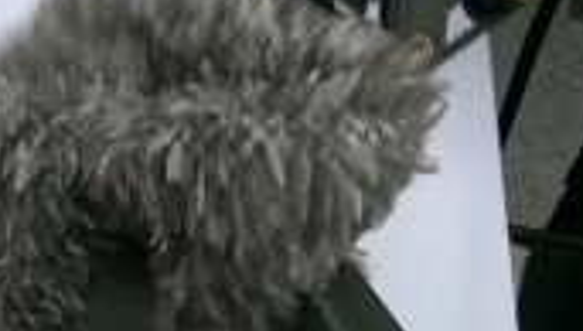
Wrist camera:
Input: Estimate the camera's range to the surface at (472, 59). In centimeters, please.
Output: Its depth is about 35.3 cm.
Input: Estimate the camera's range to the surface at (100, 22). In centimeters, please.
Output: Its depth is about 10.5 cm.
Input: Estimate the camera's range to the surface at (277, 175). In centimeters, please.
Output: Its depth is about 8.6 cm.
